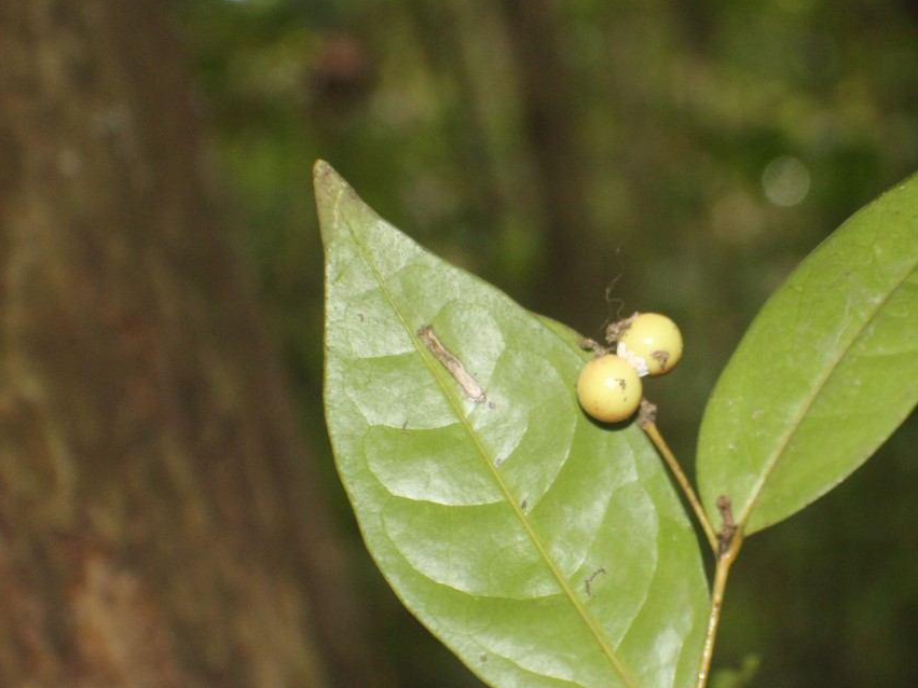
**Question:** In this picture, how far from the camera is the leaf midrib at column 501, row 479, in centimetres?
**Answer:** ~19 cm

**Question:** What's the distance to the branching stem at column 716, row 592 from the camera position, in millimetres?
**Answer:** ~189 mm

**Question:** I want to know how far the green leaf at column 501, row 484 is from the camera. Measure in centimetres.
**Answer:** ~19 cm

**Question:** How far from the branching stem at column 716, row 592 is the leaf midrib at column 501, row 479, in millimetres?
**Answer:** ~32 mm

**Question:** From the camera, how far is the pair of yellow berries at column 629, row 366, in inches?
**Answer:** ~8 in

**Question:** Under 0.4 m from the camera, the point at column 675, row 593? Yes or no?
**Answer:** Yes

